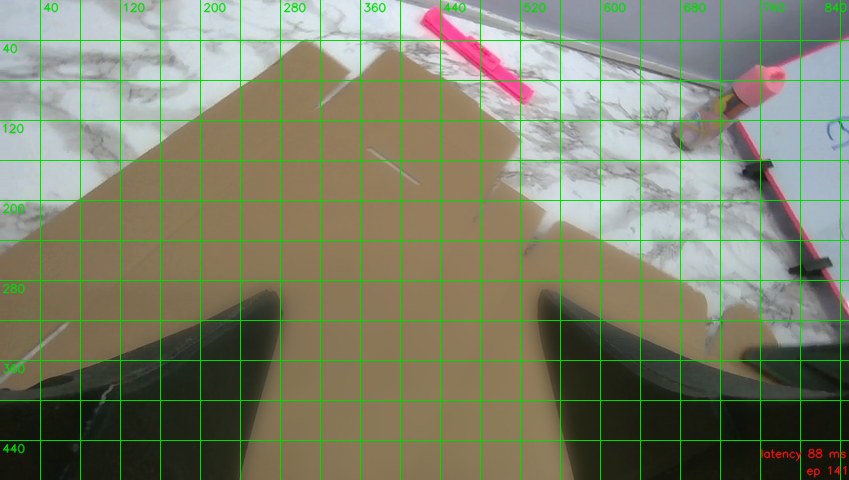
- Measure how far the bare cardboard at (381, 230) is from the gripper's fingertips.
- Approximately 23.5 centimeters.
